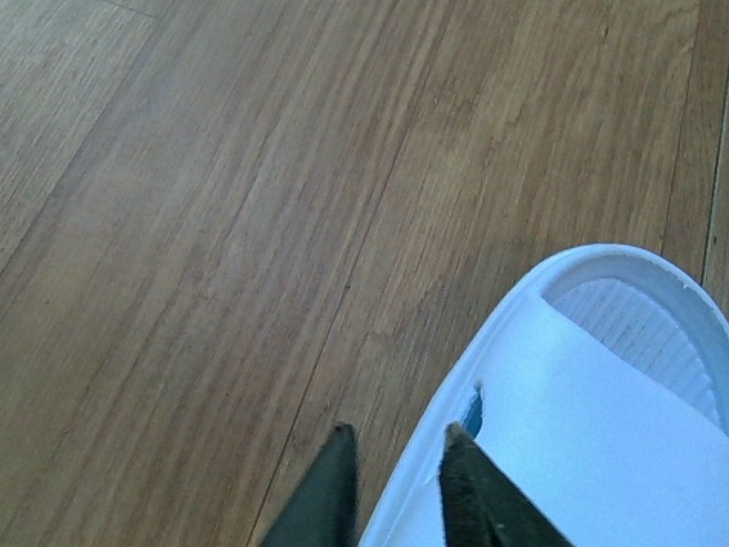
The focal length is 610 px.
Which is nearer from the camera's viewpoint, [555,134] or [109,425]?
[109,425]

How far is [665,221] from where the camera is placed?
24.4 centimetres

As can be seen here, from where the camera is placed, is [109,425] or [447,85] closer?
[109,425]

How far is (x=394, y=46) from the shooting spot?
0.860ft

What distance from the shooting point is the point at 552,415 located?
152 mm

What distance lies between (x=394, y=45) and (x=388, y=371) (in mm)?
141

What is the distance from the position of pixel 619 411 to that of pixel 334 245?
0.11m

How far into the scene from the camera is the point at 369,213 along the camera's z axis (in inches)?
8.95

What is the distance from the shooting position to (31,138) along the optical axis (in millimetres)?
221

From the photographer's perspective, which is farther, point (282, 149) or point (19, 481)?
point (282, 149)

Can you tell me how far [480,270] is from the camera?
0.22 m

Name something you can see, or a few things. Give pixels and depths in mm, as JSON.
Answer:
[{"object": "slide", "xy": [613, 428], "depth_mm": 152}]

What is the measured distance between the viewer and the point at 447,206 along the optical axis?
23.3 centimetres

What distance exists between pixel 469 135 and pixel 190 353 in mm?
137

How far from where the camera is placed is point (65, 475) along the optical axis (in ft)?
0.58

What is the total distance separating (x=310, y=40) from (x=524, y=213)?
0.11 m

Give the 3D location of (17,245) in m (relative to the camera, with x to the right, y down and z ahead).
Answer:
(-0.119, -0.010, 0.204)

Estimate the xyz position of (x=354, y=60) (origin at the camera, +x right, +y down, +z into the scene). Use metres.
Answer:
(-0.004, -0.087, 0.256)
